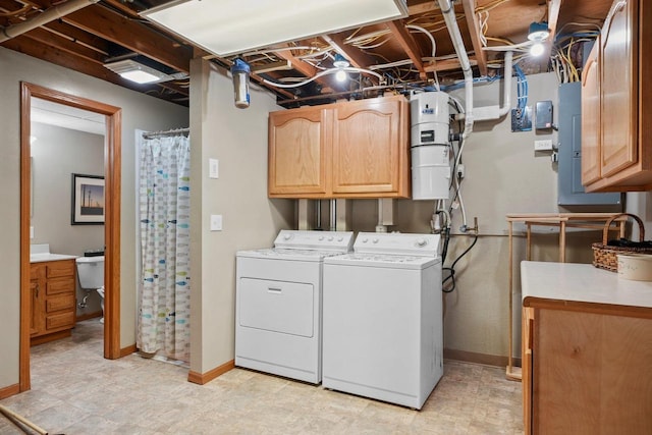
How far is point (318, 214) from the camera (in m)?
3.57
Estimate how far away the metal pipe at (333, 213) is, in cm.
343.0
